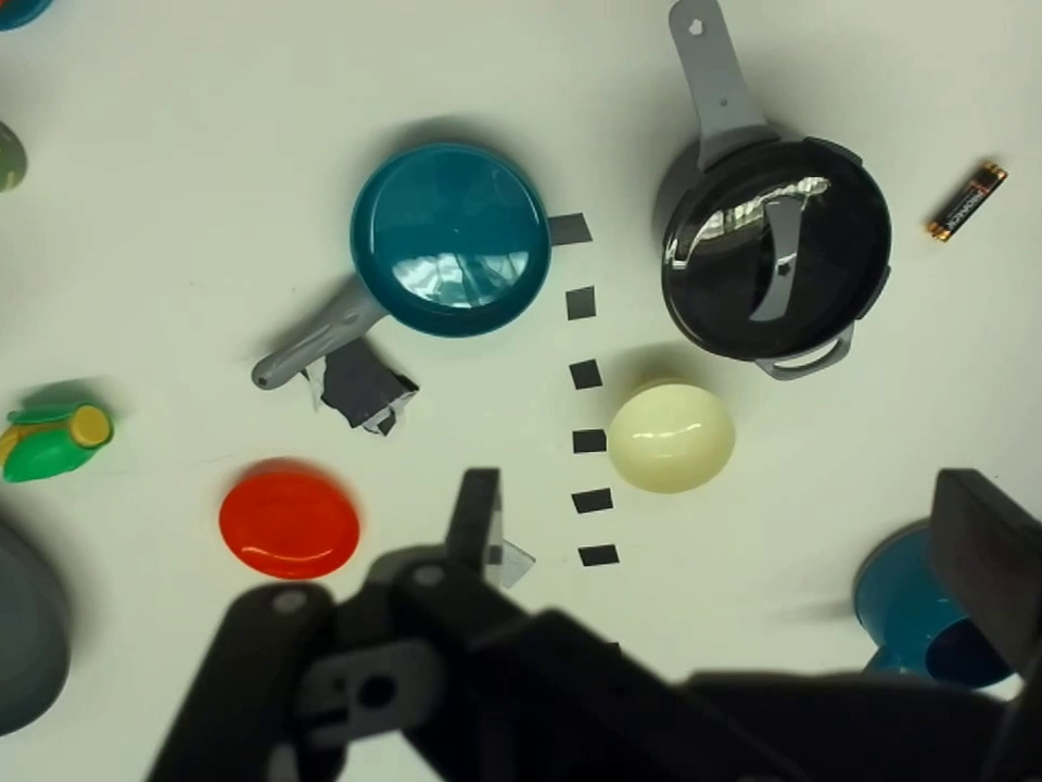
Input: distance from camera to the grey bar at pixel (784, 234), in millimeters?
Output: Estimated at 380 mm.
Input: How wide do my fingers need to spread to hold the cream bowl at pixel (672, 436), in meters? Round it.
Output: Just about 0.08 m.
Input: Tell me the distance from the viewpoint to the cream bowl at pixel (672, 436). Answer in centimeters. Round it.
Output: 52 cm or so.
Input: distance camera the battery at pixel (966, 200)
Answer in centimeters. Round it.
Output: Maybe 46 cm.
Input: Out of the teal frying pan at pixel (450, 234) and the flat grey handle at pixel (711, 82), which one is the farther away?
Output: The teal frying pan.
